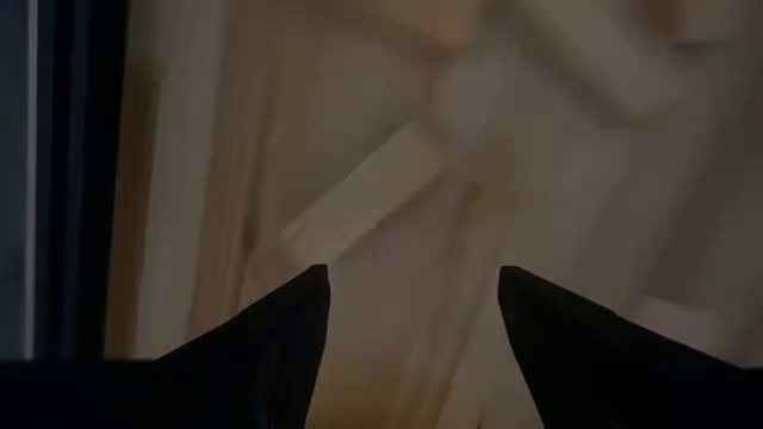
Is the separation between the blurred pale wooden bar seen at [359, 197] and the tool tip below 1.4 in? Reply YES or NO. NO.
